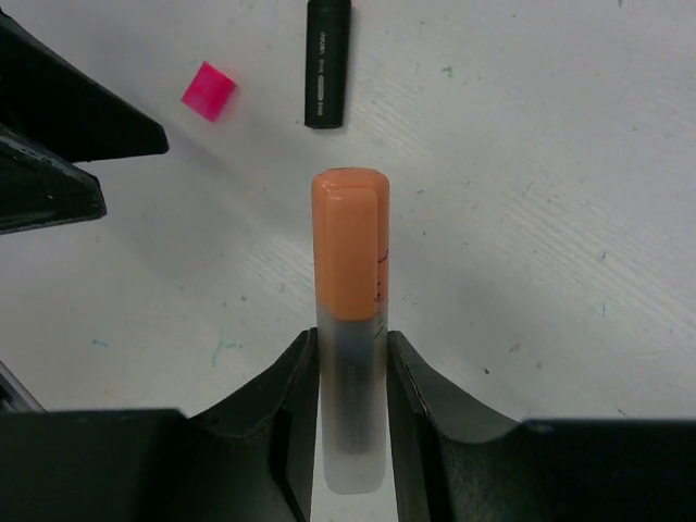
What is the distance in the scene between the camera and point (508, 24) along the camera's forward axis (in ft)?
0.757

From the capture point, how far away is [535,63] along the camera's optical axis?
227mm

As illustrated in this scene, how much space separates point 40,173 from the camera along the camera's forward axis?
0.117m

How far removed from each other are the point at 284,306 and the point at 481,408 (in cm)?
20.7

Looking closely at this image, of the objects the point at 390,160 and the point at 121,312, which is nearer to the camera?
the point at 390,160

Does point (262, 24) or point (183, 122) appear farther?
point (183, 122)

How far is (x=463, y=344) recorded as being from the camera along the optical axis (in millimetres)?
242

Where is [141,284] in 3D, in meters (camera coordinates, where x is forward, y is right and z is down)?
(0.310, -0.157, 0.012)

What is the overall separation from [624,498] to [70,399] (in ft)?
1.321

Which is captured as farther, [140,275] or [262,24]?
[140,275]

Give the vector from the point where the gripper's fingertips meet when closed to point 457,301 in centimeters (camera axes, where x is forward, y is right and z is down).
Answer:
(9.3, 5.8, 0.1)

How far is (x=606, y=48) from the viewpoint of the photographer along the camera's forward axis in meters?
0.217

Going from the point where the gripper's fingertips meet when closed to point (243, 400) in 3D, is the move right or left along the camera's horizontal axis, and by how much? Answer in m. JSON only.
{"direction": "left", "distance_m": 0.021}

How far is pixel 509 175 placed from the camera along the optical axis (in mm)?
233

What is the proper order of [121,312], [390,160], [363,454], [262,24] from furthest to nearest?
[121,312]
[262,24]
[390,160]
[363,454]

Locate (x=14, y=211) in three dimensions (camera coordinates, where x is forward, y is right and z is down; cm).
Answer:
(12.0, -9.7, -1.6)

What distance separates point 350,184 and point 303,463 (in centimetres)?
7.3

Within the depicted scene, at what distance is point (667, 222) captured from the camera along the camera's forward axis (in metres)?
0.210

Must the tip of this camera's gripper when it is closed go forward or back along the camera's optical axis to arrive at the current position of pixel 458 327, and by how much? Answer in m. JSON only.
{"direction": "forward", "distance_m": 0.093}

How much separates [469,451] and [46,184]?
131mm

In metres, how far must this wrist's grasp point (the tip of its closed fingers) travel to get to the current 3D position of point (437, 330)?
0.110

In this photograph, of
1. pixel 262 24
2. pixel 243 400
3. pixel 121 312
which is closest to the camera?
pixel 243 400

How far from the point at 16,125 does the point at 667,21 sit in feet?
1.001

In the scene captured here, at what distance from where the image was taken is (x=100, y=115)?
0.605 feet

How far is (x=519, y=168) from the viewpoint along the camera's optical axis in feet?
0.757

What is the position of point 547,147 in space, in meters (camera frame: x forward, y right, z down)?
(0.226, 0.101, -0.064)

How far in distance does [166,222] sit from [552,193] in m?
0.251
